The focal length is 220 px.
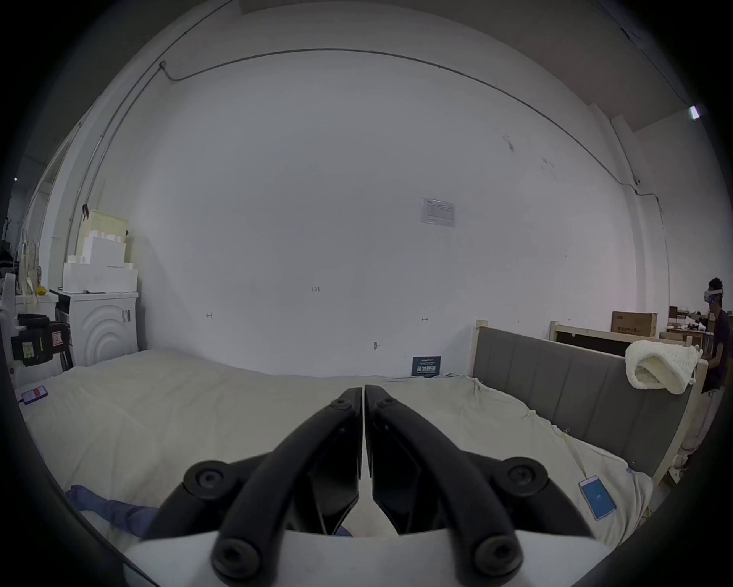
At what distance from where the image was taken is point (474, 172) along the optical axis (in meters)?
1.233

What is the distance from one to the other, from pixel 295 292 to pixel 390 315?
1.718 feet

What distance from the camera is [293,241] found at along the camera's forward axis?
1.109 metres

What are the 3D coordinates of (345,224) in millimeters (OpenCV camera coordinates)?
(-116, -379, 1141)

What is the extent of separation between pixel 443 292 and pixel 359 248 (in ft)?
1.762

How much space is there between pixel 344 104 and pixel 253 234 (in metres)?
1.094

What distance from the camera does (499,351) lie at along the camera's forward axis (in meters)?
0.909

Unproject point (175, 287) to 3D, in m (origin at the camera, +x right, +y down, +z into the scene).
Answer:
(-1.209, -0.044, 1.017)

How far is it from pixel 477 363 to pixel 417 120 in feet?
5.355

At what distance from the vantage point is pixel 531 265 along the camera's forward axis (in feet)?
4.232

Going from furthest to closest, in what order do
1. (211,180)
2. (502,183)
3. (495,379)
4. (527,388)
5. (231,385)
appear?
1. (502,183)
2. (211,180)
3. (495,379)
4. (231,385)
5. (527,388)

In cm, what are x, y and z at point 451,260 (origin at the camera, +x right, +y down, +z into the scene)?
(50.1, -19.9, 121.2)

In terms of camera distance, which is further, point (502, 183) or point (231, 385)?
point (502, 183)

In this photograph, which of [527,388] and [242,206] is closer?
[527,388]

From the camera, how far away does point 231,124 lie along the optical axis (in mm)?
1038

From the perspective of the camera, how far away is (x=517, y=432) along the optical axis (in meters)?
0.512

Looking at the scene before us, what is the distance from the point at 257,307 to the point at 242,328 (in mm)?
155

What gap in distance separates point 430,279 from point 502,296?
55.0 cm

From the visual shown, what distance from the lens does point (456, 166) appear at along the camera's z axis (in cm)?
121.7

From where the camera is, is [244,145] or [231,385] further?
[244,145]

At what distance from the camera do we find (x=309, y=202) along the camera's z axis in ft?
3.666

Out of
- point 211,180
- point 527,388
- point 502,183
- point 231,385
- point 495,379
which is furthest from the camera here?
point 502,183

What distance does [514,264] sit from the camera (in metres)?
1.268
